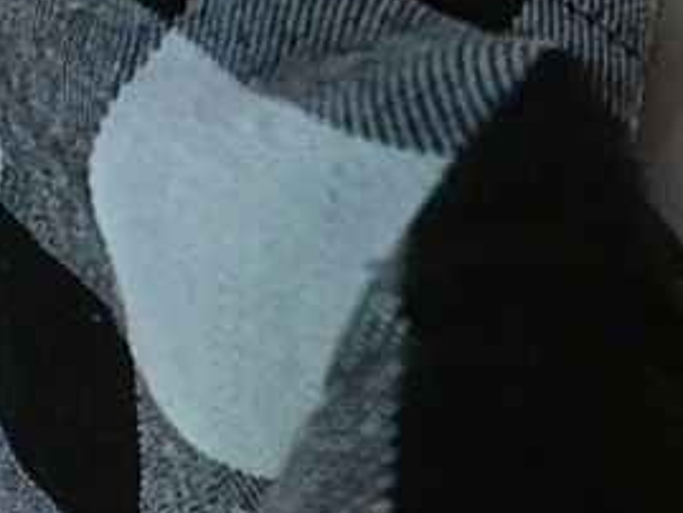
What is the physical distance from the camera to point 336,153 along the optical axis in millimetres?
66

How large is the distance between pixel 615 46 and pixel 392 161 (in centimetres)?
4.0

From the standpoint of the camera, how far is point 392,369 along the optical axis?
0.056 m

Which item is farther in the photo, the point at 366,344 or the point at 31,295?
the point at 31,295

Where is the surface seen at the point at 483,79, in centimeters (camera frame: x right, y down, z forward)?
(1.1, -1.3, 6.4)

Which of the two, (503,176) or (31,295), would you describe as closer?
(503,176)

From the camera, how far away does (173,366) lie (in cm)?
8.5

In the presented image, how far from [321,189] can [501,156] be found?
0.014m

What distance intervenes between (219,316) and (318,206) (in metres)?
0.016

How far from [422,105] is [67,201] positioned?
5.3 centimetres

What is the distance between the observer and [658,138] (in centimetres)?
10.6

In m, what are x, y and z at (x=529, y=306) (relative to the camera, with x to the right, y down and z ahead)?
(0.012, 0.003, 0.055)

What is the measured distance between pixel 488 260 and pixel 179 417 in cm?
4.4

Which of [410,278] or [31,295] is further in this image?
[31,295]

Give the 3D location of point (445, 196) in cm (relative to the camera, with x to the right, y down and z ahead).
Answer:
(0.7, -0.4, 6.0)

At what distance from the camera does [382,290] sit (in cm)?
6.0

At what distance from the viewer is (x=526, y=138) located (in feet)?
0.200

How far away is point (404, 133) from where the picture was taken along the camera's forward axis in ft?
0.209

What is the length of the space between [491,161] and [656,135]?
2.22 inches

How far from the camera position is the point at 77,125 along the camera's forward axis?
0.093 meters

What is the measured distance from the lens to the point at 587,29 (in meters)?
0.088
